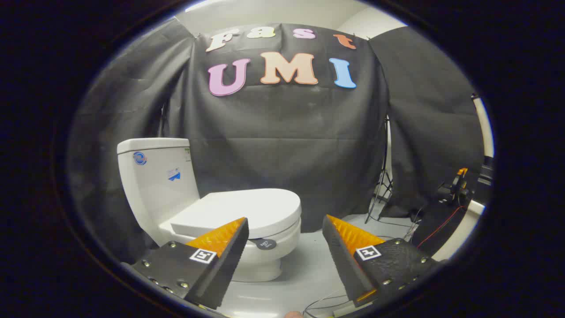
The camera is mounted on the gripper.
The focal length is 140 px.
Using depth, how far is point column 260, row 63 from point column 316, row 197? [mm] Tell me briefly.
1092 millimeters or so.
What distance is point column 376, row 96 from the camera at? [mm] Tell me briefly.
It's 772 millimeters away.
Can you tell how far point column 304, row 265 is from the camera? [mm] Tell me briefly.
The depth is 599 millimeters.
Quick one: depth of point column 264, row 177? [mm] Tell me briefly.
It's about 857 millimeters away.
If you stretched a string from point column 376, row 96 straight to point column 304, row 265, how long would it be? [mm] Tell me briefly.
1309 millimeters
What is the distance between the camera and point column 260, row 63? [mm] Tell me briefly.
The camera is 724 millimeters from point column 260, row 63.
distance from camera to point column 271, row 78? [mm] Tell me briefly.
Its depth is about 753 millimeters.
